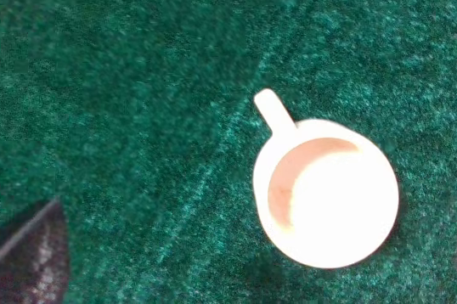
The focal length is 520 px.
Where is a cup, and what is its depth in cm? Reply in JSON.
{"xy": [325, 187], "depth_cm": 23.5}
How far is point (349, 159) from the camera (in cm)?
23.1
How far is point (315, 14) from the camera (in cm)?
23.6
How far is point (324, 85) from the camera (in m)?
0.238
